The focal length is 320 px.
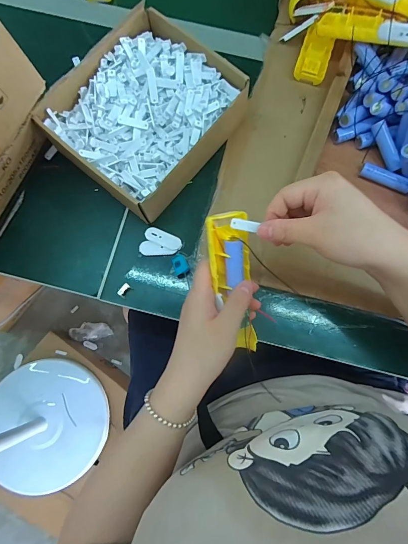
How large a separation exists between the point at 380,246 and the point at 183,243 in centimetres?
23.5

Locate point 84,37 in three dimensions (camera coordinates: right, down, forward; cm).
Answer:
(-18.2, -35.8, 50.0)

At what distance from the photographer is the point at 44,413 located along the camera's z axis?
3.124ft

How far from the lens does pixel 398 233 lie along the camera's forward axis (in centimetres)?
26.0

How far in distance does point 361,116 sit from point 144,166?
291 mm

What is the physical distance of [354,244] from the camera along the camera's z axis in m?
0.26

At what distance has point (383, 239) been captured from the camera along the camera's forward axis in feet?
0.84

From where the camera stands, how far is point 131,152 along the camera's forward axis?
400mm

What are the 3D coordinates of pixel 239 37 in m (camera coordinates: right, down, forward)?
(0.055, -0.352, 0.483)

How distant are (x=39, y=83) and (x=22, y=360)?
0.99m

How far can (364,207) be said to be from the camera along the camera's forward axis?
26.0cm

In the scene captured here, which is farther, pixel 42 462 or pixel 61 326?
pixel 61 326

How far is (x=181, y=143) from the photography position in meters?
0.40

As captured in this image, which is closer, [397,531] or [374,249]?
[397,531]

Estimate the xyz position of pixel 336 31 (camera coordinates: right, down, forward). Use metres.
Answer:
(0.179, -0.323, 0.428)

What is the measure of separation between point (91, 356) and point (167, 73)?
913 mm

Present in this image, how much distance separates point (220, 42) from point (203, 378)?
48.1 centimetres

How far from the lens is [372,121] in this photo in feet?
1.34

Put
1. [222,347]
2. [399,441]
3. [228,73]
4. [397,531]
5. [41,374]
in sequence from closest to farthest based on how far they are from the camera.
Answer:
[397,531], [399,441], [222,347], [228,73], [41,374]

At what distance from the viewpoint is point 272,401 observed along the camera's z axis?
0.40 m

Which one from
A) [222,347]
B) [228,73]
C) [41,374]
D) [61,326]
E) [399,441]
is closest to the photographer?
[399,441]

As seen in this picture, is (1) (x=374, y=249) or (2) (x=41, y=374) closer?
(1) (x=374, y=249)

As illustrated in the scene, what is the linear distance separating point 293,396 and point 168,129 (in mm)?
377
